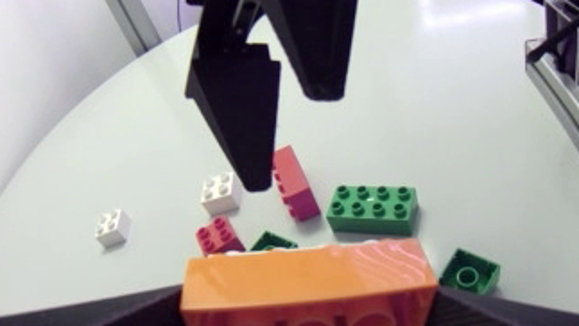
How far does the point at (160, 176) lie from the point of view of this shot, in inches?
18.2 inches
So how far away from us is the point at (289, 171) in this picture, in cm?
33.5 centimeters
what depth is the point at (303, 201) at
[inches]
12.6 inches
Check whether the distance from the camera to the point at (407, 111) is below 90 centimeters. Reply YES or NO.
YES
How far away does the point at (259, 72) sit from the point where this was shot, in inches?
8.1 inches
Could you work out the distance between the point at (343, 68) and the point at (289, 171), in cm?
22.3 centimeters
